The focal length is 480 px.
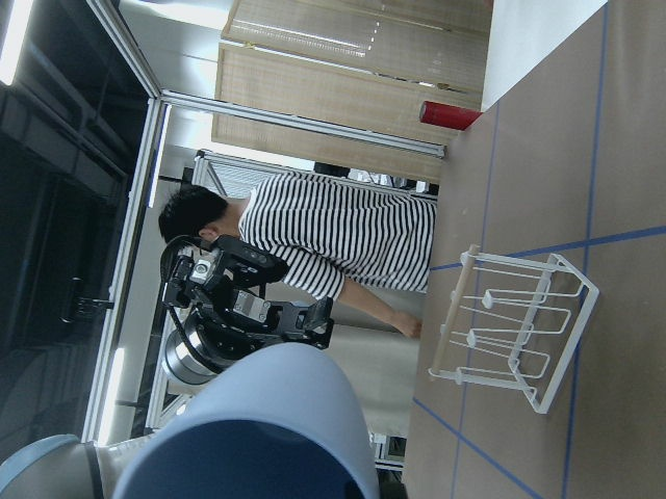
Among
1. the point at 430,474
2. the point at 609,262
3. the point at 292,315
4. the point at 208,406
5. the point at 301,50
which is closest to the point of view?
the point at 208,406

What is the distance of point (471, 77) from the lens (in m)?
1.99

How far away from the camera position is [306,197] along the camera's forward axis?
1618 mm

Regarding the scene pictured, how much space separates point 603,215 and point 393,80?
1.39m

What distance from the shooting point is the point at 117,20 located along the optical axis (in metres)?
1.18

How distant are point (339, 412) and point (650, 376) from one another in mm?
564

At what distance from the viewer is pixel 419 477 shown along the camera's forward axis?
130.3cm

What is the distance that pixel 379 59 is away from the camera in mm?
1965

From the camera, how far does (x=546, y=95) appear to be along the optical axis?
0.94 metres

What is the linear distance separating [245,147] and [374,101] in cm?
59.8

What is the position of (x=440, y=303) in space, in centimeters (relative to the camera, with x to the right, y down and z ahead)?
(30.6, 15.8, 136.9)

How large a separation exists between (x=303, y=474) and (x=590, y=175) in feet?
2.34

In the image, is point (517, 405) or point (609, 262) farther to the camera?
point (517, 405)

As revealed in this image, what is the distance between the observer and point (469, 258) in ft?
2.36

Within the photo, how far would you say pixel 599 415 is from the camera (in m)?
0.64

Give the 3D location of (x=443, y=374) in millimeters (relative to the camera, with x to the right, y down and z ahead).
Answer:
(185, 213, 804)

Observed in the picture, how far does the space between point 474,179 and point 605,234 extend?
0.59 meters

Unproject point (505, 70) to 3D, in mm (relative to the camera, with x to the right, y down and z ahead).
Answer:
(480, -496, 1338)

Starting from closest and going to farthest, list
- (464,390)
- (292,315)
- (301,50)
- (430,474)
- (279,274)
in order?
(292,315) → (279,274) → (464,390) → (430,474) → (301,50)

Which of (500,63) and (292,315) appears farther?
(500,63)

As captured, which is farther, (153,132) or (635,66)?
(153,132)

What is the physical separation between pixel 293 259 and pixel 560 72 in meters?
0.97

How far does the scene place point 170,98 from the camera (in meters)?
1.52
